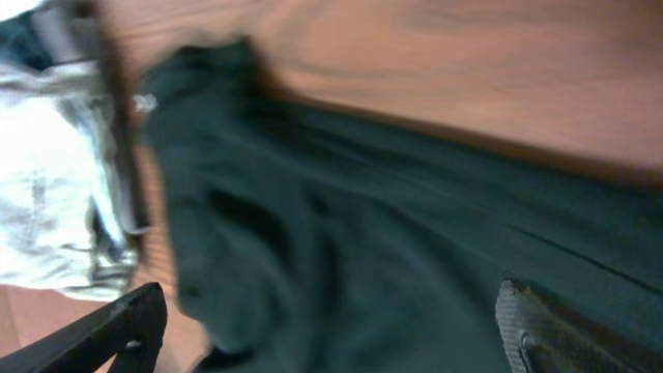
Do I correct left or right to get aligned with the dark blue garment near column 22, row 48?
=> Left
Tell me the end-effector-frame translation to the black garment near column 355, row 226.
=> 1.9 cm to the right, 6.1 cm down, 14.4 cm forward
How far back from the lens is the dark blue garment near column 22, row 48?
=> Roughly 34.8 cm
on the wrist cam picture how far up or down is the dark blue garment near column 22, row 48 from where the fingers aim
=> 5.7 cm up
